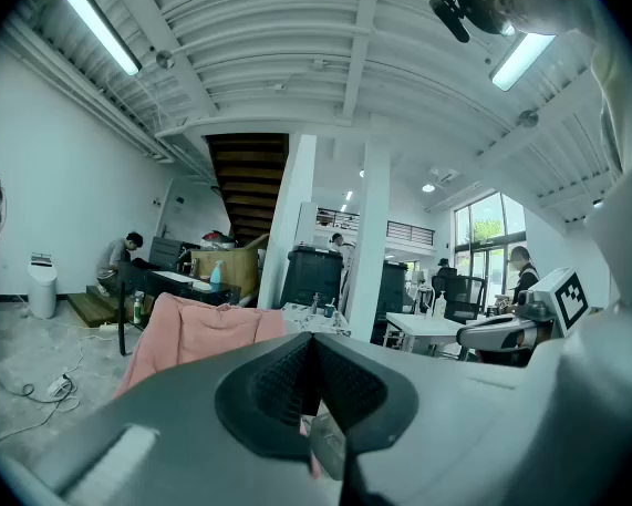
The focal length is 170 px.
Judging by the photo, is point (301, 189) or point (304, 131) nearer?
point (304, 131)

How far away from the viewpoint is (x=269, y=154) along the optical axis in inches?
85.15

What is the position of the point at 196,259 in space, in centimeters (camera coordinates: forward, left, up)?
(133.6, 109.9, -6.2)

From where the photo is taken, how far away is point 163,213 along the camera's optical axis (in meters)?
2.56

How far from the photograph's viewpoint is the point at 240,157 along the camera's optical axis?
7.083 ft

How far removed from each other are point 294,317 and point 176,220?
3599mm

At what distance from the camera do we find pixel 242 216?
310.9 cm

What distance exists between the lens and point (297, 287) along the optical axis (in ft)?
5.14

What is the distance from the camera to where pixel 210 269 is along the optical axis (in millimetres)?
1324

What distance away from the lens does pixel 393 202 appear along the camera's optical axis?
18.486 feet

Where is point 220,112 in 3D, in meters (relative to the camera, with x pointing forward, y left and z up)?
(1.527, 1.162, 1.758)

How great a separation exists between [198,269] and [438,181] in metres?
5.92

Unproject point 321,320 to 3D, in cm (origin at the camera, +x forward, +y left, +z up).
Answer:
(118.1, -4.3, -49.7)

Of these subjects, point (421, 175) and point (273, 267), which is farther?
point (421, 175)

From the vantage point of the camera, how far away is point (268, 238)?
63.96 inches

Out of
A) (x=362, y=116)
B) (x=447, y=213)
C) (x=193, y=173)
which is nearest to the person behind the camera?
(x=362, y=116)

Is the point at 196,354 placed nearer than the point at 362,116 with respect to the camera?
Yes

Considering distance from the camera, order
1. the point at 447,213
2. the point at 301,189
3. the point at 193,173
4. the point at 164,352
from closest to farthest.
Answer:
the point at 164,352 → the point at 301,189 → the point at 193,173 → the point at 447,213

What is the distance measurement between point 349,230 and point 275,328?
4.94 meters

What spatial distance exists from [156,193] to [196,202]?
1162 mm

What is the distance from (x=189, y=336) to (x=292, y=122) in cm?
208.5

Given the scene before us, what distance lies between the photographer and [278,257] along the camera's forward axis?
1723 millimetres

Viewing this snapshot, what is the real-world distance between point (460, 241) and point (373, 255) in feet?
20.09
